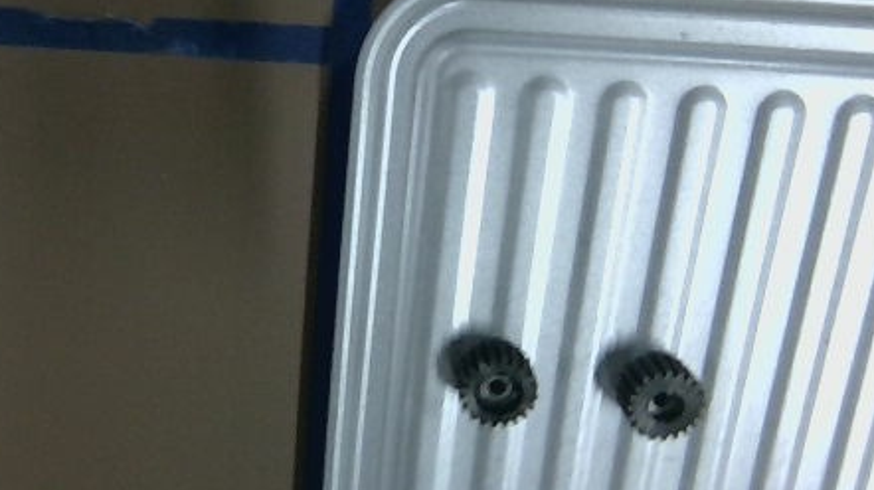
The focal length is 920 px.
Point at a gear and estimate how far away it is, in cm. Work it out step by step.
Pixel: (497, 384)
Edge pixels: (479, 341), (511, 422)
Span in pixels = sqrt((511 - 479)**2 + (422 - 341)**2) = 87 px
Physical span ~ 2.3 cm
Depth = focal length * physical span / span in pixels = 920 * 2.3 / 87 = 24.3 cm
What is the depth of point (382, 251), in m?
0.249
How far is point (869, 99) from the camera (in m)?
0.232
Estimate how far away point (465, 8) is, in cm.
22.9
